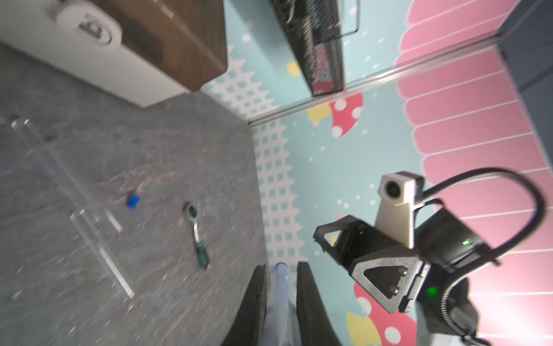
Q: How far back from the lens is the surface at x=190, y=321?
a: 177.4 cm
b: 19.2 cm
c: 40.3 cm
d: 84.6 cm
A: c
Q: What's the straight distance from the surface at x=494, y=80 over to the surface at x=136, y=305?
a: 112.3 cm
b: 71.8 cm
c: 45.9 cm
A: a
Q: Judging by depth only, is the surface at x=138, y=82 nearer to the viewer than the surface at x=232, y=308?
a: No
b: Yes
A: b
